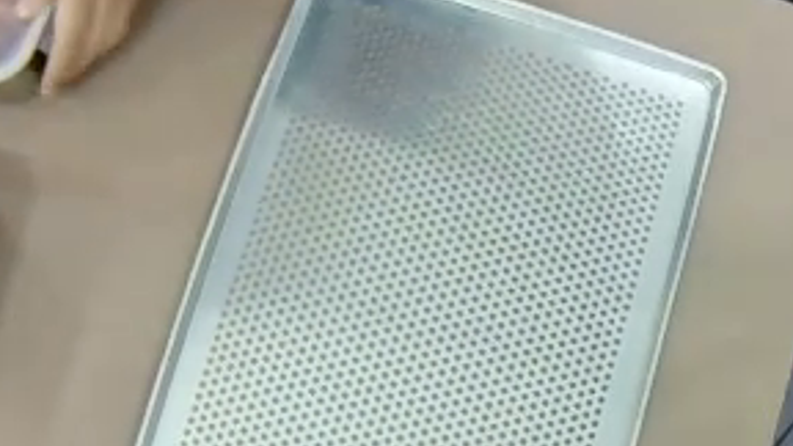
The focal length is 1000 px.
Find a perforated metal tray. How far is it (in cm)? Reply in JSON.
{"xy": [428, 279], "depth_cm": 64.7}
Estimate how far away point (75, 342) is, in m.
0.613
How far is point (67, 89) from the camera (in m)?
0.631
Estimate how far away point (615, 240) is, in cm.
66.6
